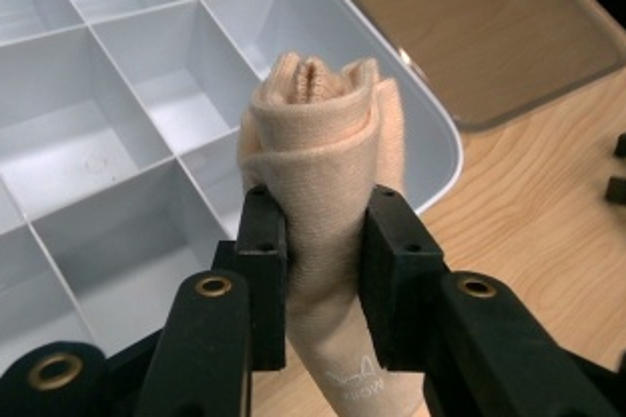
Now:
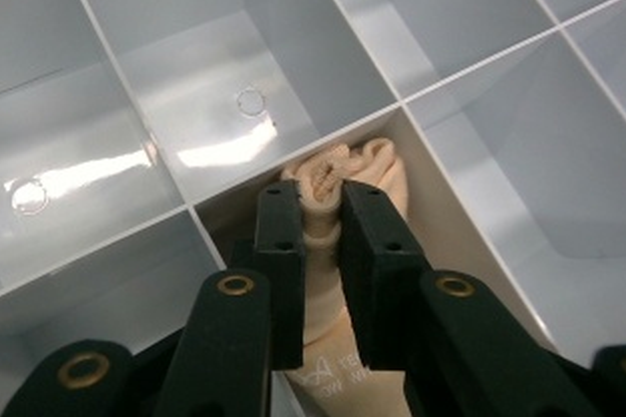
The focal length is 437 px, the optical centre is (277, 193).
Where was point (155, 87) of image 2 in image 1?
[18, 155]
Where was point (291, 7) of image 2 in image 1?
[115, 98]
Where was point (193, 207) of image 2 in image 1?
[32, 224]
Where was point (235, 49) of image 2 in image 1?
[83, 127]
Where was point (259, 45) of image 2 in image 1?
[103, 124]
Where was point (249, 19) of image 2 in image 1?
[95, 105]
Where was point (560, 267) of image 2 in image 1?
hidden
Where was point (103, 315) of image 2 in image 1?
out of view
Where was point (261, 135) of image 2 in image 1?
hidden
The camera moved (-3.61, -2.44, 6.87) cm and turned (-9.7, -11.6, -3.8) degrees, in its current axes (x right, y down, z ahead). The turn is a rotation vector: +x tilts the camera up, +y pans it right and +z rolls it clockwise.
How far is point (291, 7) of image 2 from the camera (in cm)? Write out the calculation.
Same point in image 1: (115, 98)
Lens distortion: small
With the camera's turn undone = (115, 98) rotated by (9.7, 11.6, 3.8) degrees = (213, 16)
Parallax in x = 213 - 291 = -78 px
Pixels from centre = 213 - 277 = -64 px
Depth = (focal length * move right - pixels from centre * move ahead) / parallax = (437 * (-3.61) - (-64) * 6.87) / (-78) = (-1577.57 - (-439.68)) / (-78) = -1137.89 / (-78) = 14.6 cm
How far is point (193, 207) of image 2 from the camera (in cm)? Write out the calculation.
Same point in image 1: (32, 224)
Lens distortion: small
With the camera's turn undone = (32, 224) rotated by (9.7, 11.6, 3.8) degrees = (138, 138)
Parallax in y = 138 - 207 = -69 px
Pixels from centre = 138 - 193 = -55 px
Depth = (focal length * move down - pixels from centre * move ahead) / parallax = (437 * (-2.44) - (-55) * 6.87) / (-69) = (-1066.28 - (-377.85)) / (-69) = -688.43 / (-69) = 10.0 cm
